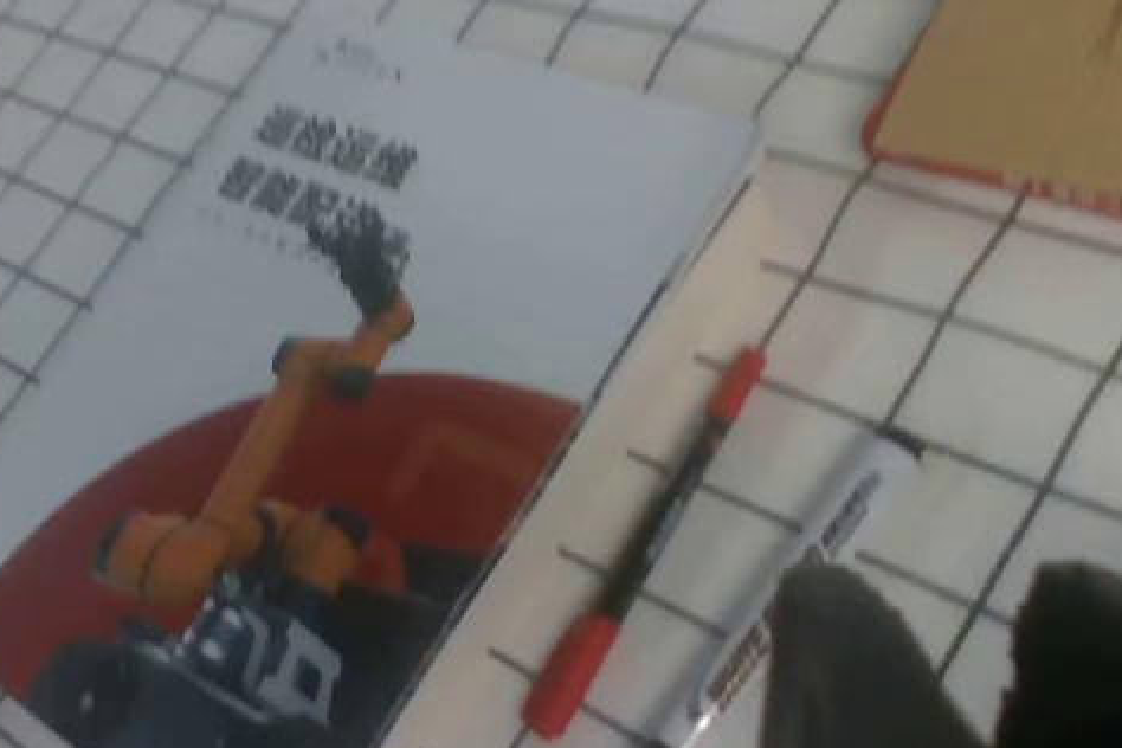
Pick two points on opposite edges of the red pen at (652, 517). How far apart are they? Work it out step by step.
Physical span: about 13.7 cm
Edge pixels: (537, 731), (745, 348)
Apparent span = sqrt((745 - 537)^2 + (731 - 348)^2) = 436 px
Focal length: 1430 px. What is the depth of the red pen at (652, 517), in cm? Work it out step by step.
Distance from the camera = focal length * physical span / apparent span = 1430 * 13.7 / 436 = 44.9 cm
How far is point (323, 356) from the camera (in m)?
0.492
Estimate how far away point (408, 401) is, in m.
0.466
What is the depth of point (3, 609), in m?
0.507
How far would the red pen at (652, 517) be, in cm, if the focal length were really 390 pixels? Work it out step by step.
Distance from the camera = focal length * physical span / apparent span = 390 * 13.7 / 436 = 12.3 cm
